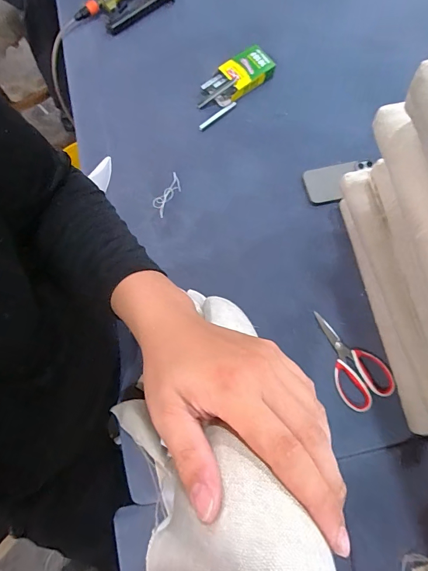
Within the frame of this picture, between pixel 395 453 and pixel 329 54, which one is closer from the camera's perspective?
pixel 395 453

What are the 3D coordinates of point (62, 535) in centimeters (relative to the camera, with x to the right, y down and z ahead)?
(-26.0, 42.3, 65.8)

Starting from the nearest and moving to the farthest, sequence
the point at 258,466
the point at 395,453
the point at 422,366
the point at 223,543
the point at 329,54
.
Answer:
the point at 223,543 < the point at 258,466 < the point at 422,366 < the point at 395,453 < the point at 329,54

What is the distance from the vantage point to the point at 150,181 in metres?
0.791

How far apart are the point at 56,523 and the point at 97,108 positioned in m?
0.854

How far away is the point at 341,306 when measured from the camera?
0.737 metres

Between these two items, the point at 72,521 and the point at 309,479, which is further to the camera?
the point at 72,521

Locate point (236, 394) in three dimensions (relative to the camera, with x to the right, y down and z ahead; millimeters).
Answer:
(13, 65, 229)

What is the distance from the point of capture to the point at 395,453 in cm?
70.5

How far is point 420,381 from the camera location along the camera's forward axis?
2.074 feet

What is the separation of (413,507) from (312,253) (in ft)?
1.553

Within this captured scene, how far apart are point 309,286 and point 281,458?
0.579m

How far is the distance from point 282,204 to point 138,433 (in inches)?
20.86

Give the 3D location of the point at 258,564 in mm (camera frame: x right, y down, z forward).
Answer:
(19, 121, 173)

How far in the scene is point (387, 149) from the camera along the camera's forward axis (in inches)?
19.79

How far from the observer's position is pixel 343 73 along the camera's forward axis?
0.890 metres

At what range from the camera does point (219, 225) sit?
2.600ft

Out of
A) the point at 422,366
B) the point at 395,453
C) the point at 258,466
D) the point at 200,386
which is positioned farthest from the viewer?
the point at 395,453

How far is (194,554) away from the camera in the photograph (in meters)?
0.197

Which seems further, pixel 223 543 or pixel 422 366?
pixel 422 366

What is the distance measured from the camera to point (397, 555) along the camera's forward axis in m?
0.655

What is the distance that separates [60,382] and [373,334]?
0.559 meters

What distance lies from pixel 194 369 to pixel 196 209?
58.9cm
